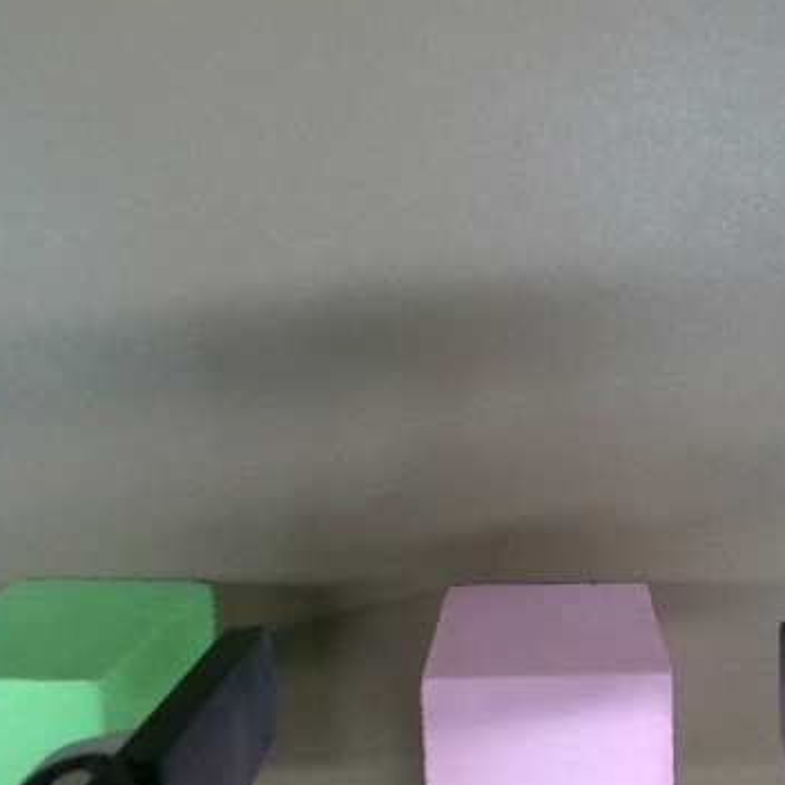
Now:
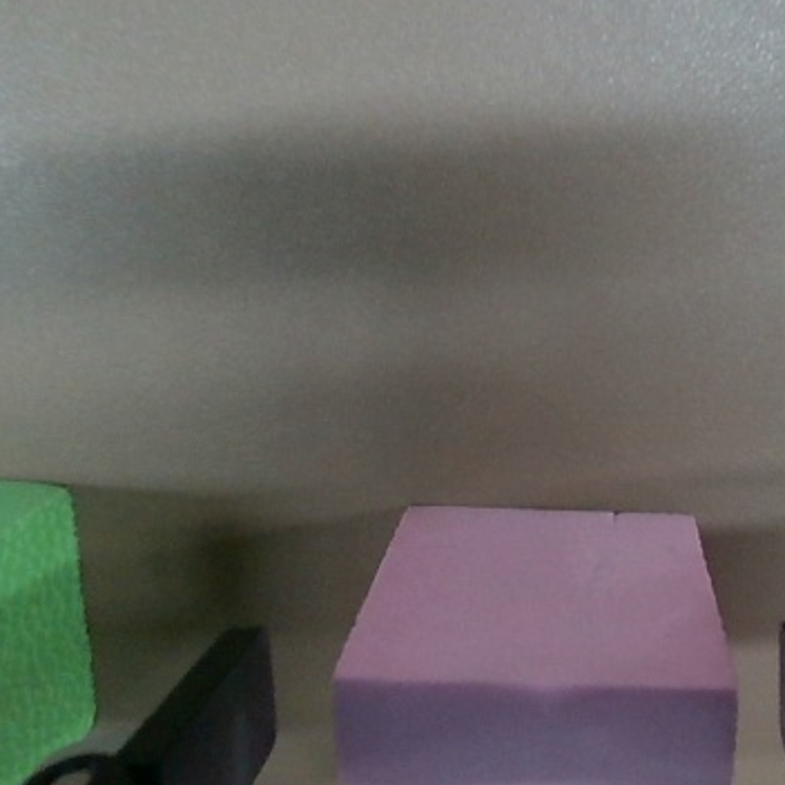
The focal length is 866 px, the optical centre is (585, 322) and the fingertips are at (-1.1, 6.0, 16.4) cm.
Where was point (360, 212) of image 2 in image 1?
[385, 351]
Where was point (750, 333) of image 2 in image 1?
[697, 438]
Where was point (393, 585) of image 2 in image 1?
[446, 634]
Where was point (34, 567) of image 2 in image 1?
[196, 644]
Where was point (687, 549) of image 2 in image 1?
[642, 604]
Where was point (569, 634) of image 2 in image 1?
[570, 656]
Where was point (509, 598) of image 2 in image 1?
[529, 638]
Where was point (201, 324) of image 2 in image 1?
[277, 446]
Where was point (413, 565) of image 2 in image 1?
[458, 621]
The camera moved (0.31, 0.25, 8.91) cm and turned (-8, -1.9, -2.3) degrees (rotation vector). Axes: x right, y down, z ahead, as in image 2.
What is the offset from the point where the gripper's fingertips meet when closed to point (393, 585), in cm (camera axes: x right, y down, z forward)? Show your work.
In image 1: (446, 634)
Lens distortion: small
With the camera's turn undone = (446, 634) rotated by (8, 1.9, 2.3) degrees = (471, 497)
Shift in y = 497 - 585 = -88 px
Pixels from centre = 497 - 322 = 175 px
Depth = (focal length × move down - pixels from centre × move ahead) / shift = (866 × 0.25 - 175 × 8.91) / (-88) = (216.5 - 1559.25) / (-88) = -1342.75 / (-88) = 15.3 cm
Right of the camera = (x - centre x) × depth / focal length = (393 - 585) × 15.3 / 866 = -3.4 cm
Down from the camera = (y - centre y) × depth / focal length = (585 - 322) × 15.3 / 866 = 4.6 cm
Offset = (right, down, depth) - fingertips = (-3.4, 4.6, 15.3) - (-1.1, 6.0, 16.4) = (-2.3, -1.4, -1.1) cm
Between the fingers? maybe
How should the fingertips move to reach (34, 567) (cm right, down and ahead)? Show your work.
In image 1: (196, 644)
Lens distortion: small
With the camera's turn undone = (196, 644) rotated by (8, 1.9, 2.3) degrees = (235, 495)
Shift in x = 235 - 34 = 201 px
Pixels from centre = 235 - 585 = -350 px
Depth = (focal length × move right - pixels from centre × move ahead) / shift = (866 × 0.31 - (-350) × 8.91) / 201 = (268.46 - (-3118.5)) / 201 = 3386.96 / 201 = 16.9 cm
Right of the camera = (x - centre x) × depth / focal length = (34 - 585) × 16.9 / 866 = -10.8 cm
Down from the camera = (y - centre y) × depth / focal length = (567 - 322) × 16.9 / 866 = 4.8 cm
Offset = (right, down, depth) - fingertips = (-10.8, 4.8, 16.9) - (-1.1, 6.0, 16.4) = (-9.7, -1.2, 0.5) cm
Between the fingers? no
